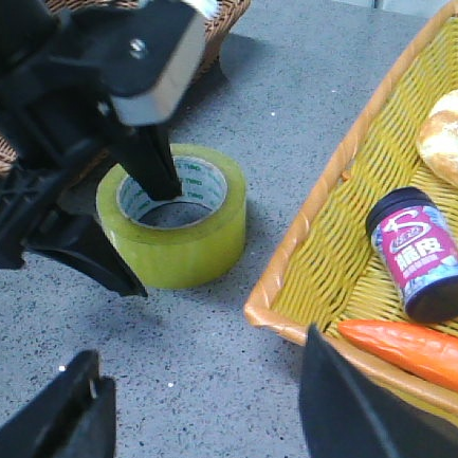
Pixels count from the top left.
Q1. Which direction and how far sideways to align the fingertips with the small can at pixel (437, 285)?
A. 5.4 inches left B. 5.4 inches right
A1. B.

Q2. Lateral shift needed to align the end effector with the yellow basket at pixel (325, 277)?
A. 3.1 inches left B. 3.1 inches right
A2. B.

Q3. What's the distance between the gripper's fingertips and the tape at pixel (190, 254)?
A. 5.0 inches B. 2.6 inches C. 9.5 inches
A3. C.

Q4. Could you work out how far sideways the hand needs to shift to line up with the pink label at pixel (416, 242)?
A. 5.2 inches left B. 5.2 inches right
A4. B.

